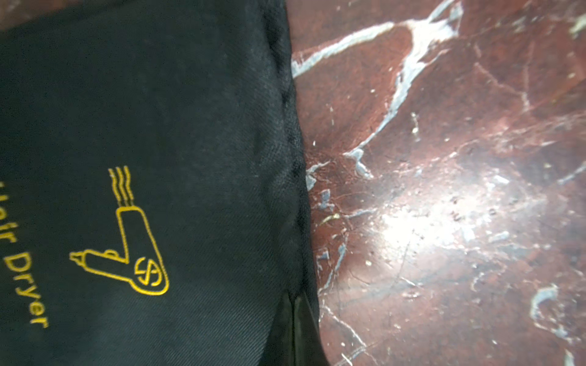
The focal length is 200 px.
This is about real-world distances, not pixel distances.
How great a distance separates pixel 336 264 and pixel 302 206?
0.034 metres

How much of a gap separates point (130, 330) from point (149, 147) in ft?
0.358

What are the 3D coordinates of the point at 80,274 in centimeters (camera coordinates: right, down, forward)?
(-13.0, 5.3, 12.5)

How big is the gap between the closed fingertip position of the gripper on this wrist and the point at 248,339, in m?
0.040

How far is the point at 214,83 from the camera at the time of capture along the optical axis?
0.091 m

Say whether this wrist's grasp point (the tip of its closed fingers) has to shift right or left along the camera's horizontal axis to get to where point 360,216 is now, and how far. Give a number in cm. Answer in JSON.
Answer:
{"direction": "right", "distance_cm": 3.2}

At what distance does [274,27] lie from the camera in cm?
8.2

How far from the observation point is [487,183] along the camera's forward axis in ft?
0.276

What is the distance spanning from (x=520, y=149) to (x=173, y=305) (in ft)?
0.592

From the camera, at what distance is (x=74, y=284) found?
5.00 inches

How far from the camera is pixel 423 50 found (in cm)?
7.8

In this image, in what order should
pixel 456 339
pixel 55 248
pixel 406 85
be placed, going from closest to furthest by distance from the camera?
pixel 406 85 → pixel 456 339 → pixel 55 248

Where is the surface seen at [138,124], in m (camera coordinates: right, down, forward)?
(-0.076, -0.027, 0.101)

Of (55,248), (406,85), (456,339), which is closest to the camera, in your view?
(406,85)

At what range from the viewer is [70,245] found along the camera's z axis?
122 mm

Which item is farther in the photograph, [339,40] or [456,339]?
[456,339]

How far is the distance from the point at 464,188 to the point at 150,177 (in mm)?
147

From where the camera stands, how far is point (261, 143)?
0.092 m

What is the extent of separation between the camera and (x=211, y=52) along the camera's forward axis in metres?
0.088

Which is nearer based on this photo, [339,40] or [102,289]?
[339,40]

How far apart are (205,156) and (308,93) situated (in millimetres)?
55

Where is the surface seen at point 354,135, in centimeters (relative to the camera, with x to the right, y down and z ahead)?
(2.7, -1.9, 8.9)

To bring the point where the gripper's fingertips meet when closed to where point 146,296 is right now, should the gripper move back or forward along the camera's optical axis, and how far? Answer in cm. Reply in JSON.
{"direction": "forward", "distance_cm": 2.6}

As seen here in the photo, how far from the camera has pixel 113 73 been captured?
0.098m

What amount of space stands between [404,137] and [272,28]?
0.068 meters

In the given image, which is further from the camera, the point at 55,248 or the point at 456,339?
the point at 55,248

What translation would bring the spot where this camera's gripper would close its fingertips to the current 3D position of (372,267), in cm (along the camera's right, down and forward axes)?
(3.9, -1.1, 0.5)
